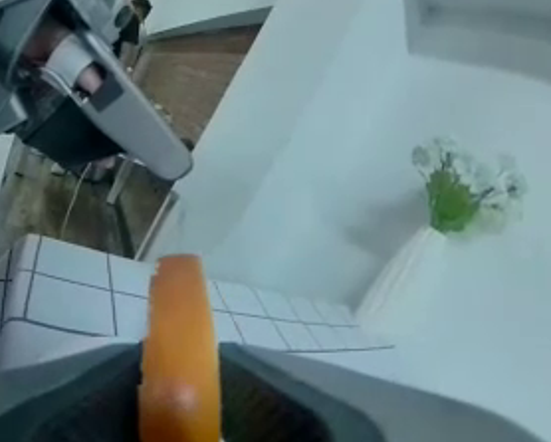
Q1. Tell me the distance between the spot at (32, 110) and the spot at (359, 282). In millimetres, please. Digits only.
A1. 618

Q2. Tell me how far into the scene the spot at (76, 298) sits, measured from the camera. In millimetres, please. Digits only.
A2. 198

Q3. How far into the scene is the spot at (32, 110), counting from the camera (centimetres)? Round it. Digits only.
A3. 13

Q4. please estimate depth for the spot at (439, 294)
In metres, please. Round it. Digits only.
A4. 0.50

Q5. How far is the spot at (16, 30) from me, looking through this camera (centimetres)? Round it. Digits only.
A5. 9

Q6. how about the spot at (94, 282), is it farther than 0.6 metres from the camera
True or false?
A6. False

